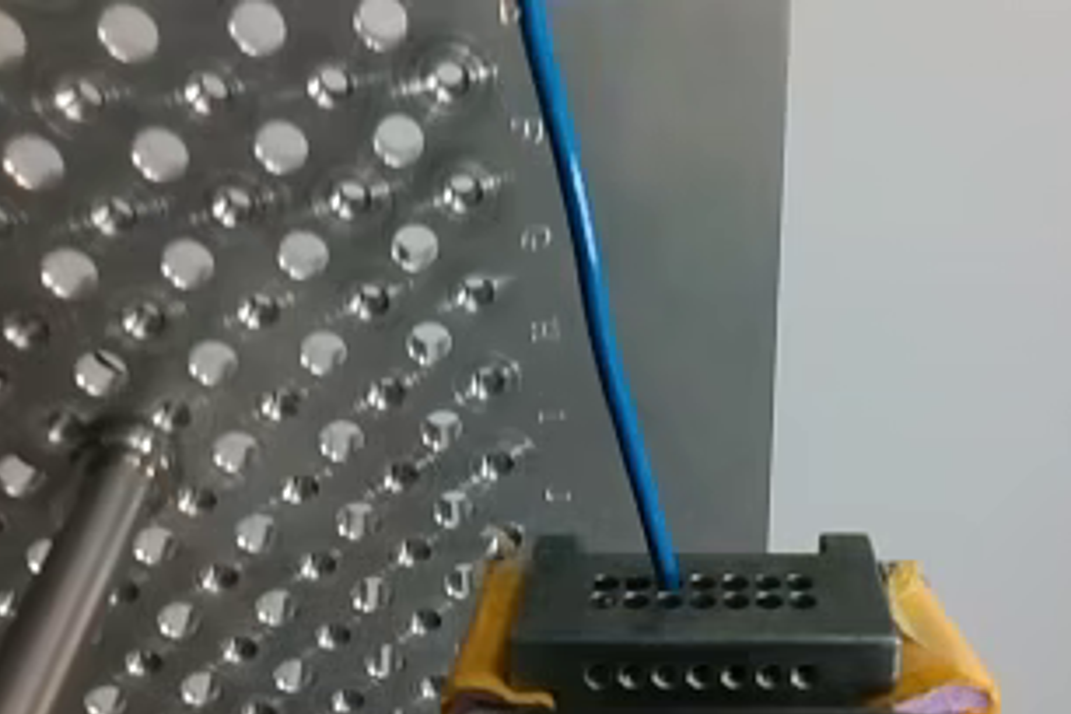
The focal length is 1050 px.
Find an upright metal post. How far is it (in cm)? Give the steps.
Location: (33, 645)
Endpoints: (8, 632), (72, 662)
Size in pixels = sqrt((72 - 8)^2 + (662 - 632)^2) = 71 px
Physical size ≈ 1.0 cm
Distance = focal length * physical size / size in pixels = 1050 * 1.0 / 71 = 14.8 cm
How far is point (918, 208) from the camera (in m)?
0.91
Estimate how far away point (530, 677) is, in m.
0.11
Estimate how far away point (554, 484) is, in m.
0.23
